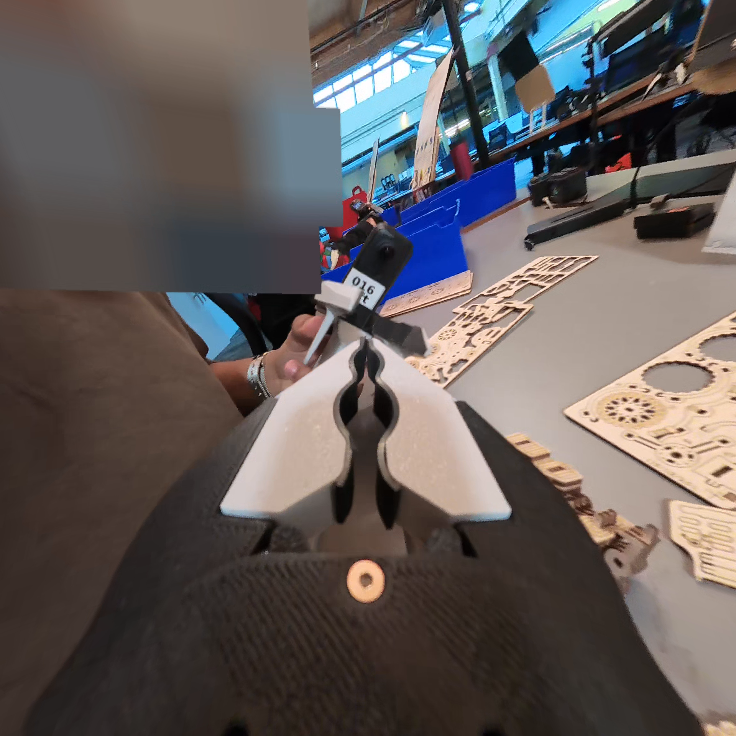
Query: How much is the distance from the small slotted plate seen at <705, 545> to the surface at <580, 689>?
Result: 15.0 centimeters
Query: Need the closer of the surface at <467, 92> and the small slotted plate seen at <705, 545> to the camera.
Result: the small slotted plate seen at <705, 545>
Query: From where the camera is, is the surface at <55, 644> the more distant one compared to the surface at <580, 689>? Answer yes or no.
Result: yes
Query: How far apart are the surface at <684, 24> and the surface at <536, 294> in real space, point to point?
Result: 330.8 centimeters
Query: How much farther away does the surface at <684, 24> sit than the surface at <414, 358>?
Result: 165.2 centimeters
